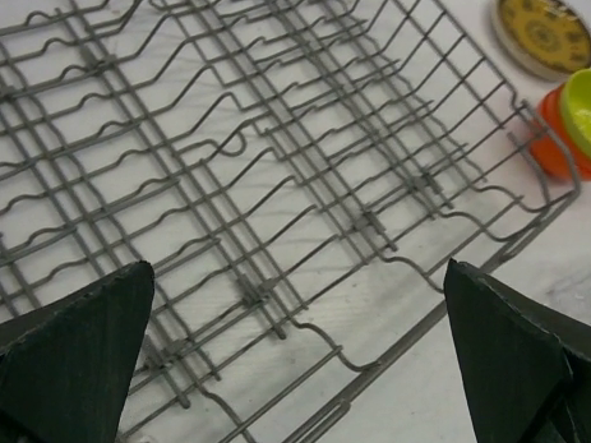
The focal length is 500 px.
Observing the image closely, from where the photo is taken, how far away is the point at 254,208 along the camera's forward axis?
409 millimetres

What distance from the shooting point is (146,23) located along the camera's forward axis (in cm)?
45.4

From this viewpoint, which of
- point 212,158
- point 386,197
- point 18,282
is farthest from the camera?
point 386,197

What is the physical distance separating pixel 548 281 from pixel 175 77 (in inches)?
16.30

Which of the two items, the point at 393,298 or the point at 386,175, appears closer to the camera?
the point at 393,298

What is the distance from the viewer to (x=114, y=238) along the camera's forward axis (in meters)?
0.37

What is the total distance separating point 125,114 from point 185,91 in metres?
0.05

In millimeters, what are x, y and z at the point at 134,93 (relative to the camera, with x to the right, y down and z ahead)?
(-133, -106, 418)

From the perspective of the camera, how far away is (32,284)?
34.0 centimetres

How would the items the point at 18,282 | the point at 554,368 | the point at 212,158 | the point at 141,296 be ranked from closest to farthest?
1. the point at 554,368
2. the point at 141,296
3. the point at 18,282
4. the point at 212,158

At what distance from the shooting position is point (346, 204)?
1.472 feet

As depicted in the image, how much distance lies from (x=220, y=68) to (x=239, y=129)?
75 mm

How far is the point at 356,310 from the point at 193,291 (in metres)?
0.13

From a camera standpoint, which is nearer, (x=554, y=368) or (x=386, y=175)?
(x=554, y=368)

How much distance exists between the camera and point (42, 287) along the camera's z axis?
342mm

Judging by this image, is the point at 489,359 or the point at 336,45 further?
the point at 336,45

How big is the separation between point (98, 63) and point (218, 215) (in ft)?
0.52

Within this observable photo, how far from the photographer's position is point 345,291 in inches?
16.35

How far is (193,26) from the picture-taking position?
0.47 m

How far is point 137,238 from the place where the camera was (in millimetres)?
376

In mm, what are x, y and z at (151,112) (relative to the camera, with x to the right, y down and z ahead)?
(-119, -90, 417)

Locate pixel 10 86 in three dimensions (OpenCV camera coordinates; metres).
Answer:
(-0.216, -0.103, 0.385)

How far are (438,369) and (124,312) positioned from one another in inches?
13.59
